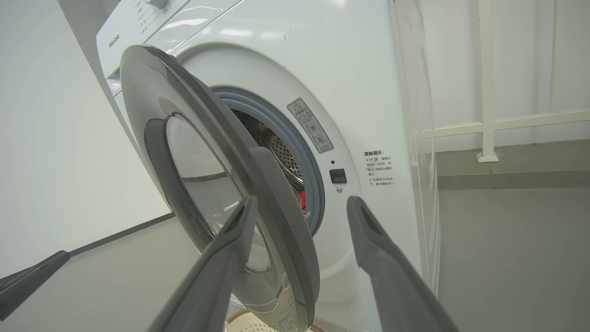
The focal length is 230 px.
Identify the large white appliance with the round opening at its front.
It is a front-loading washing machine.

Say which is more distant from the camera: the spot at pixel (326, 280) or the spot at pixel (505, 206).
the spot at pixel (505, 206)

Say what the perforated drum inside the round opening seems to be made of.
The drum seems to be made of metal.

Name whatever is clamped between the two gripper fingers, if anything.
Nothing is clamped

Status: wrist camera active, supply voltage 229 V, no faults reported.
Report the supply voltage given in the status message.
The supply voltage is 229 V.

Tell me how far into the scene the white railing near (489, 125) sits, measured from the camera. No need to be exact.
78cm

